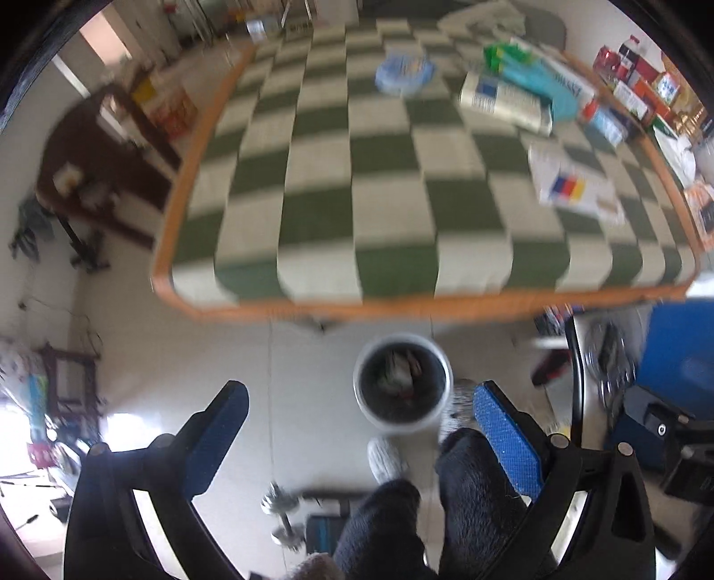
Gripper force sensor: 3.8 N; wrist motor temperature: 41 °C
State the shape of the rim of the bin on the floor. round
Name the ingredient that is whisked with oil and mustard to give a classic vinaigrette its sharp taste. vinegar
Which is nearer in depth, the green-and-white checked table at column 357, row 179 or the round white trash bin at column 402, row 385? Of the green-and-white checked table at column 357, row 179 and the round white trash bin at column 402, row 385, nearest the camera position is the green-and-white checked table.
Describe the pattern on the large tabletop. green and white checks
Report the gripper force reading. The gripper force reading is 3.8 N.
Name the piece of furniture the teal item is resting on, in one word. table
